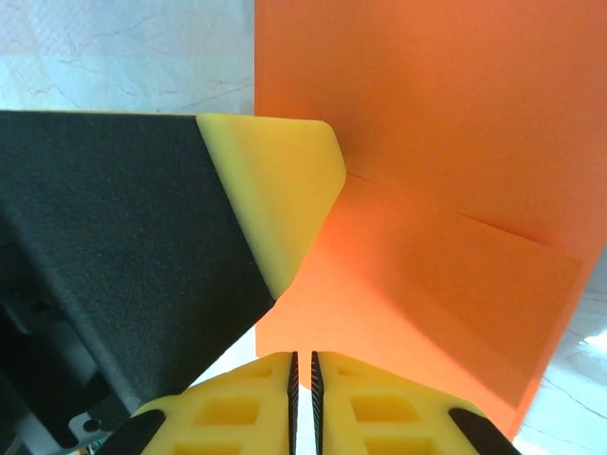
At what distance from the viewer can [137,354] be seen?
6.3 centimetres

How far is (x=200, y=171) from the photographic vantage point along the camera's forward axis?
60mm

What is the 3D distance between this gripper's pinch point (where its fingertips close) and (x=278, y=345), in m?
0.06

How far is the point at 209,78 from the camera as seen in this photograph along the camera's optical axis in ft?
0.41

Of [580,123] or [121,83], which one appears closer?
[580,123]

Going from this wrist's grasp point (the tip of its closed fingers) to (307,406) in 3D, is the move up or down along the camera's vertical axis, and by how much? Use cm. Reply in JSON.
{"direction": "down", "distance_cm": 3.9}

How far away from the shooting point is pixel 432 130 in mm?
87

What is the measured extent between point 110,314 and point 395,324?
81mm

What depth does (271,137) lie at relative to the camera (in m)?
0.07

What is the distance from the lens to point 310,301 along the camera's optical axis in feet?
0.43

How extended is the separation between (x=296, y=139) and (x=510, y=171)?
0.154ft

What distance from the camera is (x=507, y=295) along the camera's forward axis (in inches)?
3.51

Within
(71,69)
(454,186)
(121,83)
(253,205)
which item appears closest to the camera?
(253,205)

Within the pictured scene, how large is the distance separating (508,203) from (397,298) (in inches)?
1.62

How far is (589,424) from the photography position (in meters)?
0.09

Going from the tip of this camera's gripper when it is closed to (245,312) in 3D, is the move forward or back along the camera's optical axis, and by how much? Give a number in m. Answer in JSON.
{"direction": "back", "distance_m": 0.025}

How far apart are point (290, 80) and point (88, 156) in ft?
0.22

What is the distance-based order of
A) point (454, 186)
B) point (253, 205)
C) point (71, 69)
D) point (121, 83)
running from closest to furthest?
1. point (253, 205)
2. point (454, 186)
3. point (121, 83)
4. point (71, 69)

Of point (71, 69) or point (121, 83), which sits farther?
point (71, 69)

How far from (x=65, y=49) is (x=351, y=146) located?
159 millimetres

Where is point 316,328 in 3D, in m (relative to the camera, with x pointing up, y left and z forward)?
(-0.036, -0.006, 0.135)

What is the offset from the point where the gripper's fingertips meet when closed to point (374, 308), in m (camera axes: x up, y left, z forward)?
(0.010, -0.022, 0.023)

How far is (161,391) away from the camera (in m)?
0.07

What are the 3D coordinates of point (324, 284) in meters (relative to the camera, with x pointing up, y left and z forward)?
(-0.019, -0.009, 0.125)

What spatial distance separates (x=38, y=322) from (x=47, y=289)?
1.2 centimetres

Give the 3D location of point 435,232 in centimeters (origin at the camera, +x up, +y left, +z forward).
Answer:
(-0.1, -3.5, 9.5)

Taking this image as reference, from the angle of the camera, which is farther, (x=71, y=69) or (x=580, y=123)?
(x=71, y=69)
